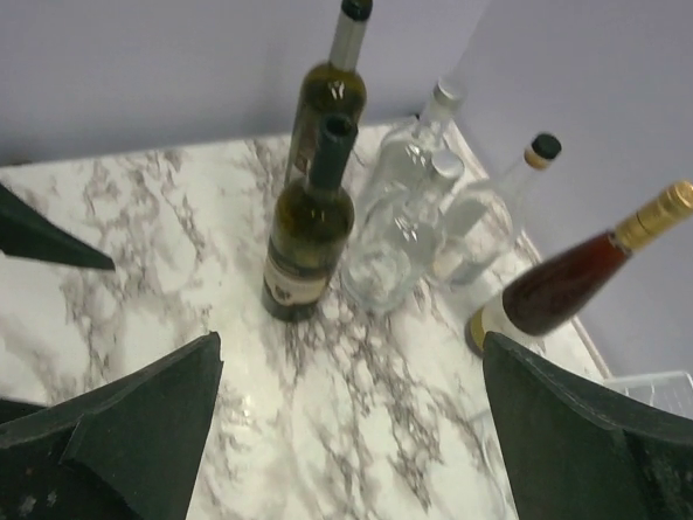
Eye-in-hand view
fingers to the glossy green wine bottle seen at <332, 88> how far
[centimetres] The gap is 39.6 cm.
